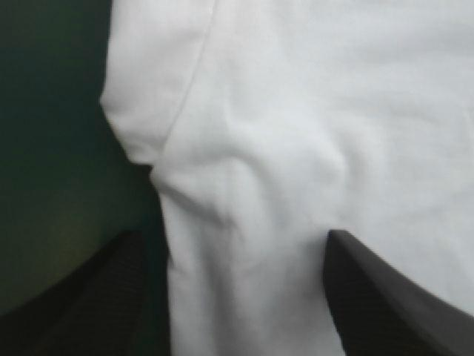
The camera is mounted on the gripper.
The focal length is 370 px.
Would a 0.4 inches advance of the TCP along its approach vector fall short of the short sleeve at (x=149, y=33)? Yes.
Would a 0.3 inches advance of the TCP along its approach vector fall short of the white T-shirt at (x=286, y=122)? Yes.
What lateral and vertical jog brings the TCP onto the line toward the short sleeve in inches? Reply in plain English. 1.1 inches to the left and 2.7 inches up to line up with the short sleeve.
To get the tool pointing straight at the white T-shirt, which way do I go and by how much in inches? Reply in plain English. The move is 0.6 inches to the right and 1.6 inches up.
